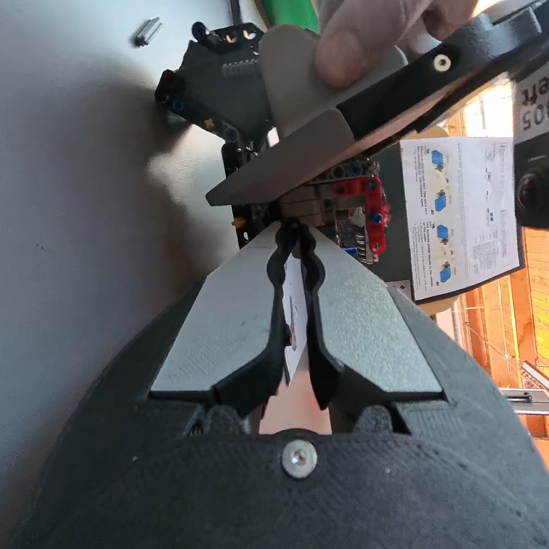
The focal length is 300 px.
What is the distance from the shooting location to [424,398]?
63 mm

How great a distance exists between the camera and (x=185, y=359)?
0.074 meters

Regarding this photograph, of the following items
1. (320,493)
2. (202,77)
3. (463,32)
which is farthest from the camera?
(202,77)

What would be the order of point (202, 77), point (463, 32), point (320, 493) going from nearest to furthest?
point (320, 493) < point (463, 32) < point (202, 77)

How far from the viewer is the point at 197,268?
0.159 metres

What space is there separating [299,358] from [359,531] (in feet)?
0.999

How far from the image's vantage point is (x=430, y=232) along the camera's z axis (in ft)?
1.667

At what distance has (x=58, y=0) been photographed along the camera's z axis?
0.309 ft

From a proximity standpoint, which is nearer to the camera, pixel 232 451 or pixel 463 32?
pixel 232 451

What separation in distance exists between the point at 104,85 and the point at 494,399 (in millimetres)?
153

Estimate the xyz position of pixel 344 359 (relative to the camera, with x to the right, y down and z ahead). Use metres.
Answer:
(0.017, 0.020, 0.071)

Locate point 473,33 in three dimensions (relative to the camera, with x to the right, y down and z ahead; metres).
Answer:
(0.066, -0.080, 0.088)

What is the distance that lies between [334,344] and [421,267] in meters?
0.508

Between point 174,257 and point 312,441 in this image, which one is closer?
point 312,441

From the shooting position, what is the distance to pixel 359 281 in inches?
3.76

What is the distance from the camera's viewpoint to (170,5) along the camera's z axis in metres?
0.153

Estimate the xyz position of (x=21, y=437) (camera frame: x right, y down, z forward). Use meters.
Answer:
(-0.061, 0.039, 0.080)

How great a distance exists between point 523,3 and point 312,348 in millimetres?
146

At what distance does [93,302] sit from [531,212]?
0.199 meters

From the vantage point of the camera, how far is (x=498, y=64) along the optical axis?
0.326 ft

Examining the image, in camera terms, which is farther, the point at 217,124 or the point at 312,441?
the point at 217,124

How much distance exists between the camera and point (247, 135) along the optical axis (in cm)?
13.2

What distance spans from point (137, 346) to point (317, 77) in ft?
0.373
